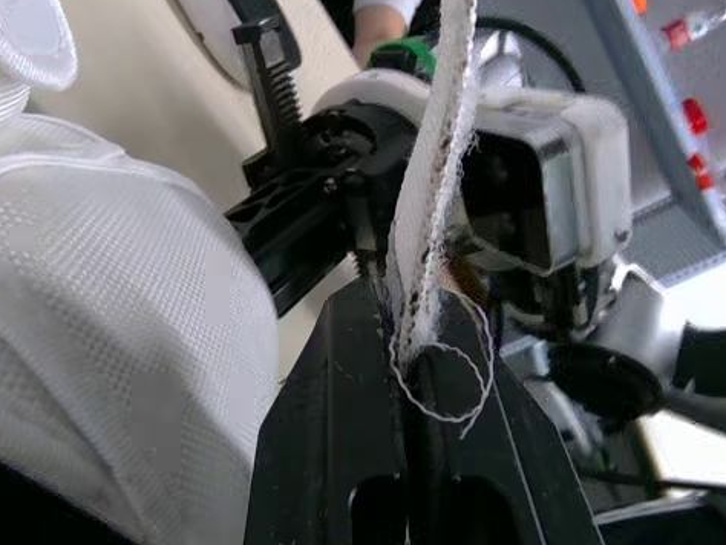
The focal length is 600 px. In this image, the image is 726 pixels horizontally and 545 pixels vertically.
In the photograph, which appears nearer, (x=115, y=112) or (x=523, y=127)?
(x=523, y=127)

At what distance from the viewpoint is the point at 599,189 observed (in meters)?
0.16

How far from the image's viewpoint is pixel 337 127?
7.93 inches

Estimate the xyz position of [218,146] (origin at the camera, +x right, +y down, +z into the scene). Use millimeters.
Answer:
(-68, -60, 282)

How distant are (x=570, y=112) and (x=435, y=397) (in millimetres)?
121

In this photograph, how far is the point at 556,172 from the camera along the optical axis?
0.517 ft

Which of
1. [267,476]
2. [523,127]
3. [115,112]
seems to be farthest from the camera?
[115,112]

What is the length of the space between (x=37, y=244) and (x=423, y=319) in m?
0.06

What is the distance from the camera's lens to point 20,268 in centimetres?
8.6

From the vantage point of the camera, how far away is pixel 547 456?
0.07 metres

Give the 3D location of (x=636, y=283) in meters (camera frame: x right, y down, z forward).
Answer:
(0.155, 0.006, 0.351)

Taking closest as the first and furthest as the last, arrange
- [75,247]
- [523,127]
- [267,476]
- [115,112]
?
[267,476] → [75,247] → [523,127] → [115,112]

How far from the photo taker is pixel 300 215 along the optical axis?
18.2 cm

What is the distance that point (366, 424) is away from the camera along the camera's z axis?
62 mm

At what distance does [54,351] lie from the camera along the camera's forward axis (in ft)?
0.28

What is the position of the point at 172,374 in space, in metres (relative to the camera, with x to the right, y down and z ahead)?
(-0.032, 0.017, 0.101)

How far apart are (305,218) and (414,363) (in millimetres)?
117

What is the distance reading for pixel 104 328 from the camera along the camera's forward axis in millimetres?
92

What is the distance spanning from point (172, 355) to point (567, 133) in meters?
0.11

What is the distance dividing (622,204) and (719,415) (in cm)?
22.5

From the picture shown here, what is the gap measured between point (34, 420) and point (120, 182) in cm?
5.6

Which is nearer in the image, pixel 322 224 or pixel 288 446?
pixel 288 446

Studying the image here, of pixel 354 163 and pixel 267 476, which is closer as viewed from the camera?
pixel 267 476
